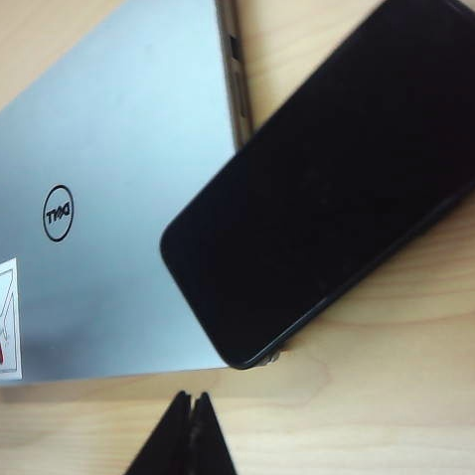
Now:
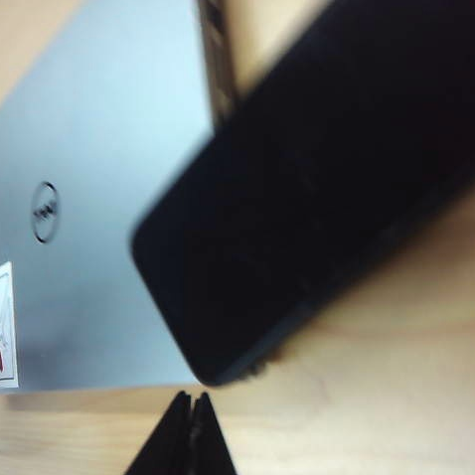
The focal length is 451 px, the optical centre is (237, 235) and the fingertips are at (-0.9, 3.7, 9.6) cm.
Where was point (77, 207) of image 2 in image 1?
[92, 210]
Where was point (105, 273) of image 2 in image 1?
[123, 271]
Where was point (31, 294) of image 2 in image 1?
[38, 290]
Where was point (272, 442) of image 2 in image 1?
[280, 418]
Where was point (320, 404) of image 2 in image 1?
[323, 385]
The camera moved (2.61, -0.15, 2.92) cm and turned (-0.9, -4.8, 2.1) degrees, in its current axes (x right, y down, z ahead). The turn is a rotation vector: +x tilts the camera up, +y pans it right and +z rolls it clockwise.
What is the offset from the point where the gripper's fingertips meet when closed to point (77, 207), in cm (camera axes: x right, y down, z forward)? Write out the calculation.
Same point in image 1: (92, 210)
Lens distortion: small
Corrected for the turn = (92, 210) rotated by (0.9, 4.8, -2.1) degrees = (132, 208)
Shift in x = 132 - 77 = 55 px
Pixels from centre = 132 - 237 = -105 px
Depth = (focal length · move right - pixels from centre · move ahead) / shift = (451 · 2.61 - (-105) · 2.92) / 55 = (1177.11 - (-306.6)) / 55 = 1483.71 / 55 = 27.0 cm
Right of the camera = (x - centre x) · depth / focal length = (77 - 237) · 27.0 / 451 = -9.6 cm
Down from the camera = (y - centre y) · depth / focal length = (207 - 235) · 27.0 / 451 = -1.7 cm
Offset = (right, down, depth) - fingertips = (-9.6, -1.7, 27.0) - (-0.9, 3.7, 9.6) = (-8.7, -5.4, 17.4) cm
Would the fingertips close on that exact spot? no
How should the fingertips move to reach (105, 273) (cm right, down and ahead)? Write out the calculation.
Same point in image 1: (123, 271)
Lens distortion: small
Corrected for the turn = (123, 271) rotated by (0.9, 4.8, -2.1) degrees = (164, 267)
Shift in x = 164 - 105 = 59 px
Pixels from centre = 164 - 237 = -73 px
Depth = (focal length · move right - pixels from centre · move ahead) / shift = (451 · 2.61 - (-73) · 2.92) / 59 = (1177.11 - (-213.16)) / 59 = 1390.27 / 59 = 23.6 cm
Right of the camera = (x - centre x) · depth / focal length = (105 - 237) · 23.6 / 451 = -6.9 cm
Down from the camera = (y - centre y) · depth / focal length = (273 - 235) · 23.6 / 451 = 2.0 cm
Offset = (right, down, depth) - fingertips = (-6.9, 2.0, 23.6) - (-0.9, 3.7, 9.6) = (-6.0, -1.7, 14.0) cm
Would the fingertips close on that exact spot? no
